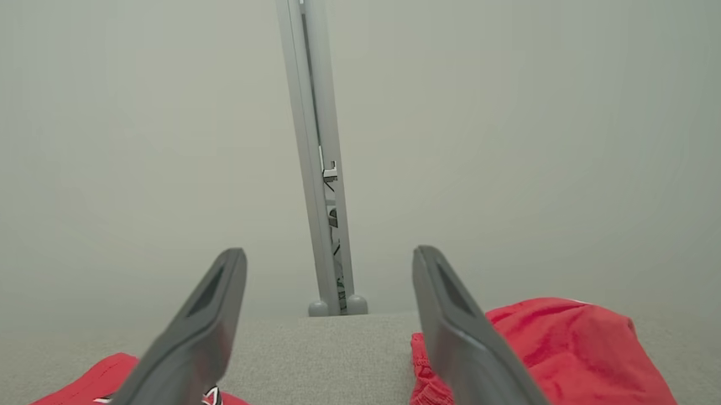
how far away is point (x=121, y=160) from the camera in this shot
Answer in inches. Roughly 27.4 in
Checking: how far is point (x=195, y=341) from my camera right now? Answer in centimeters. Roughly 7.4 cm
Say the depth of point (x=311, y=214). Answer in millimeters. Roughly 732 mm
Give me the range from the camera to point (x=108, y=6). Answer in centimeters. Roughly 62.4 cm
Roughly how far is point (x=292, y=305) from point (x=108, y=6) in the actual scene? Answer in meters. Roughly 0.606 m
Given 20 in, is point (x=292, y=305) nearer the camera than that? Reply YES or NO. NO
